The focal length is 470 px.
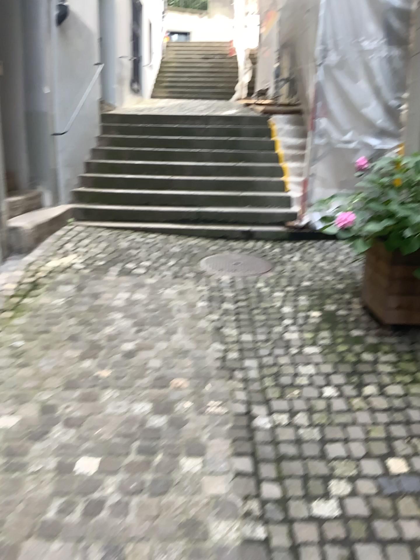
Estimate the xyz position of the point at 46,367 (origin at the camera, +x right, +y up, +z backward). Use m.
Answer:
(-0.92, -0.53, -2.63)

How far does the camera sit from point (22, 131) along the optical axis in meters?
3.75

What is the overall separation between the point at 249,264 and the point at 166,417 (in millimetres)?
2296

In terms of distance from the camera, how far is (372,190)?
9.05 feet

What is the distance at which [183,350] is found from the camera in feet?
9.38

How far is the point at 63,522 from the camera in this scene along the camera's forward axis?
5.45 feet

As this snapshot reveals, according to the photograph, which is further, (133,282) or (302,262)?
(302,262)

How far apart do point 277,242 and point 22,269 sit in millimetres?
2502

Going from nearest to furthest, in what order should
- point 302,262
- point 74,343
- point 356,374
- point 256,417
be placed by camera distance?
point 256,417 → point 356,374 → point 74,343 → point 302,262

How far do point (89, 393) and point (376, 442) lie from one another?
139cm

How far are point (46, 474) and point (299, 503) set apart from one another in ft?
3.31

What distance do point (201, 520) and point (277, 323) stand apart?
1704 mm

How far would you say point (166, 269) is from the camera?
4113 millimetres

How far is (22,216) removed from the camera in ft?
13.5

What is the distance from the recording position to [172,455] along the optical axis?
201cm

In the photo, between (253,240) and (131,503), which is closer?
(131,503)

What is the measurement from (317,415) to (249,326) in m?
1.02

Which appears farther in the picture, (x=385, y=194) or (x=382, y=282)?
(x=382, y=282)

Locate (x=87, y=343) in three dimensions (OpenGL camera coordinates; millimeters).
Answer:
(-751, -430, -2889)

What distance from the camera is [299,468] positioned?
196 cm

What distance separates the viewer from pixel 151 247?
4594 mm

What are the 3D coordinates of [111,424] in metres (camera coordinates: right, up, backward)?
(-0.45, -0.70, -2.18)

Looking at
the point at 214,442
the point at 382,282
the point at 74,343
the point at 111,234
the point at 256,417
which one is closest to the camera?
the point at 214,442
